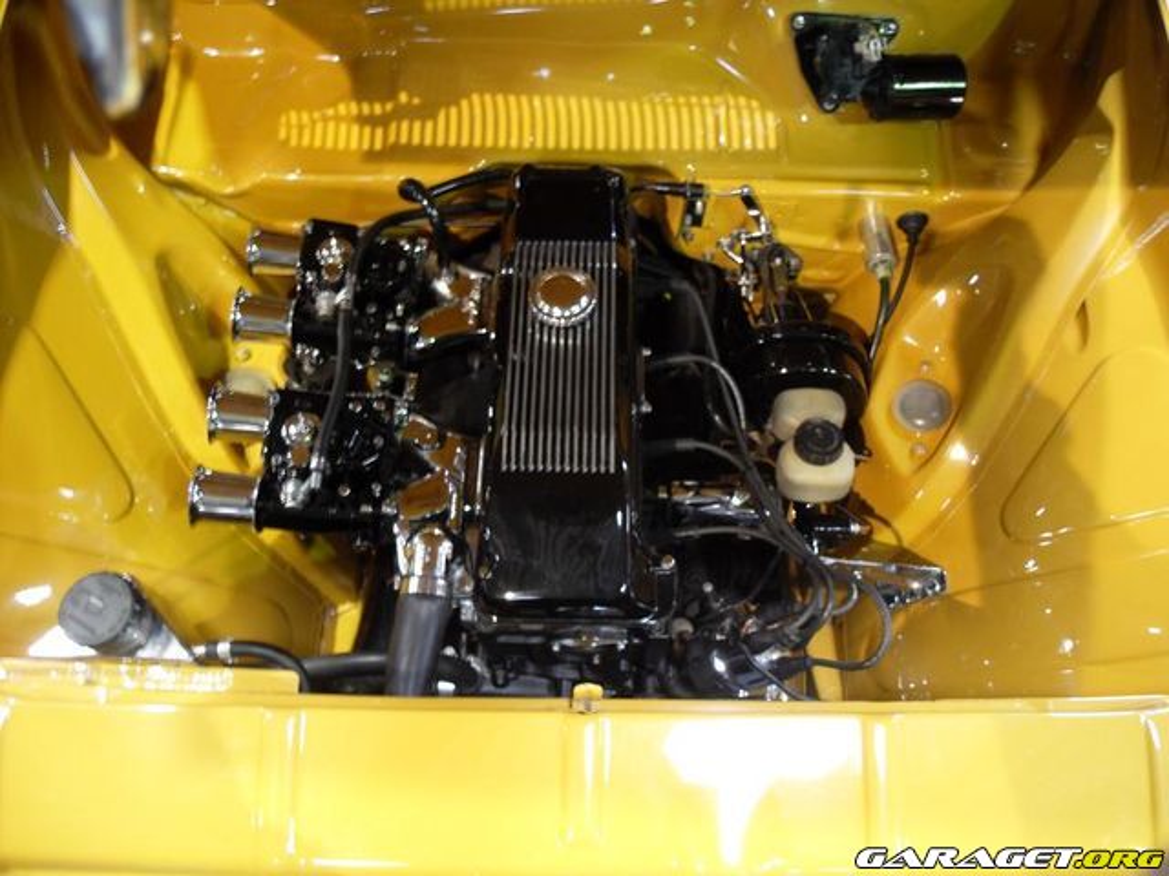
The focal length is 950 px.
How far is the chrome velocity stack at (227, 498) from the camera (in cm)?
90.5
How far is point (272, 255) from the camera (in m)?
1.01
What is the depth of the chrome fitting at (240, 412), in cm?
93.0
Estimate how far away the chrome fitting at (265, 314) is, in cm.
99.3
